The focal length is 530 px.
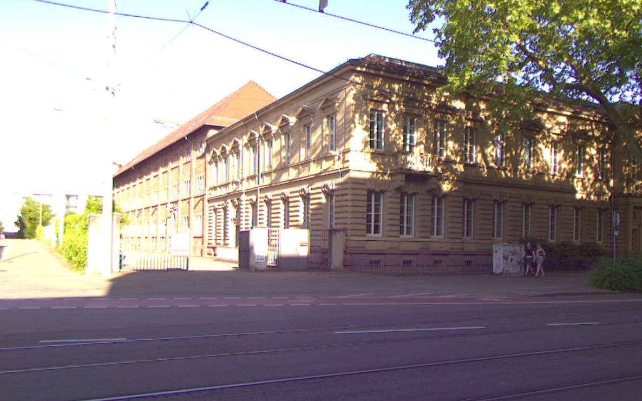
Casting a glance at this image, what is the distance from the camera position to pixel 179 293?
14.8 meters

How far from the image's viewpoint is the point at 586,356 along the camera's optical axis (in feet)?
23.6

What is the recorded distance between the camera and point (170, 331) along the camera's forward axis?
27.5 ft

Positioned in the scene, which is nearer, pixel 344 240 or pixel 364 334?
pixel 364 334

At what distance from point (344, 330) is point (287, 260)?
1722cm

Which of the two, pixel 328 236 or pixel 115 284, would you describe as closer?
pixel 115 284

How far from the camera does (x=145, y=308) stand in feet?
36.8

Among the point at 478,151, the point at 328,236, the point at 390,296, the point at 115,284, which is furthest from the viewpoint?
the point at 478,151

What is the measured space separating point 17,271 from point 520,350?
19.3 m

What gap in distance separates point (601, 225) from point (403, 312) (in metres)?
32.9

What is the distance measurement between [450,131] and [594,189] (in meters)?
13.8

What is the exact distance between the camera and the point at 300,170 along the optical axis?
32.1 m

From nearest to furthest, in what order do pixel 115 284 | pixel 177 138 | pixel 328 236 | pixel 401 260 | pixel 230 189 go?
1. pixel 115 284
2. pixel 328 236
3. pixel 401 260
4. pixel 230 189
5. pixel 177 138

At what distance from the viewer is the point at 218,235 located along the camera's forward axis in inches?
1768

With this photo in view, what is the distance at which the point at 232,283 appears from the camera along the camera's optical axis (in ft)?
59.4

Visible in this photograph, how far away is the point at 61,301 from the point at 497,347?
9.91 meters

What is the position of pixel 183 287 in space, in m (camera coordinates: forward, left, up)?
(16.42, 4.31, -2.60)

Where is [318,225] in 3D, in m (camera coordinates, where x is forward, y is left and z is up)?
(29.74, 0.15, -1.37)

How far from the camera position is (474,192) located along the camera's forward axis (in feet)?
106

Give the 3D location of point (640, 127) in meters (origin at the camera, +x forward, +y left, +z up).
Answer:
(39.89, -23.16, 5.05)

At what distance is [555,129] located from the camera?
36.0 meters

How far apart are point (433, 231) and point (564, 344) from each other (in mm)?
22764

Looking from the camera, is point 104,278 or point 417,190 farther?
point 417,190
